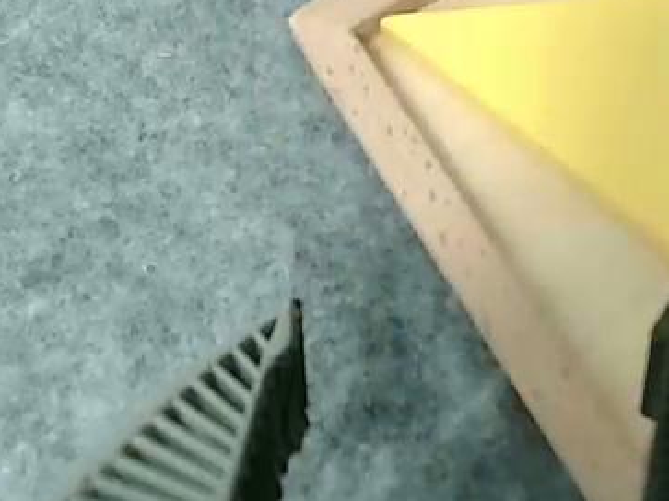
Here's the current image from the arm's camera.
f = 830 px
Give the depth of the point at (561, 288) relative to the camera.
150 mm
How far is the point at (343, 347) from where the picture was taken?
157 mm
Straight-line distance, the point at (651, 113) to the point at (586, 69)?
14 mm
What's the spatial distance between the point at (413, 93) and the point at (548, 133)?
28 mm
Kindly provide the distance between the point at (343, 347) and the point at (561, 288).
42 mm
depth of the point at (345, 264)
160 mm
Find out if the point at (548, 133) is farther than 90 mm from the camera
yes
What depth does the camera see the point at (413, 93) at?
162 mm
